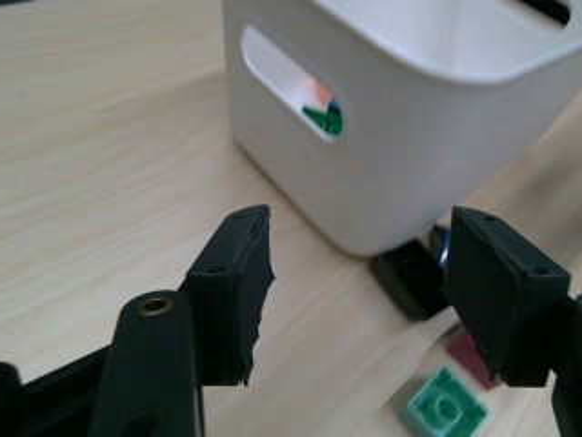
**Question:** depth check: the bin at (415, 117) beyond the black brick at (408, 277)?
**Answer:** nope

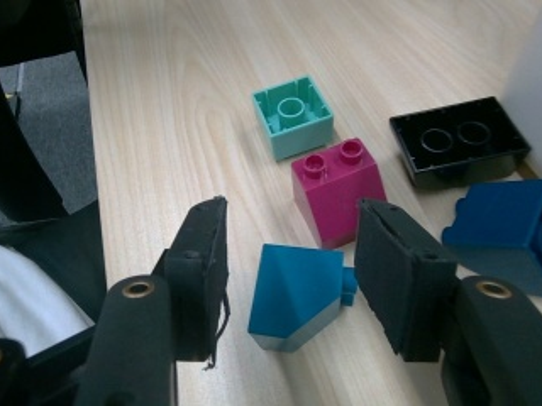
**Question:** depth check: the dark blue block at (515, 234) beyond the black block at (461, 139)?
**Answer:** nope

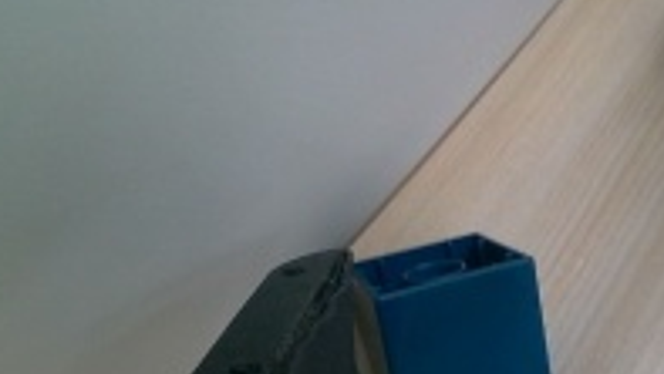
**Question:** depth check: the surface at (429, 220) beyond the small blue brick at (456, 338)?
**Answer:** yep

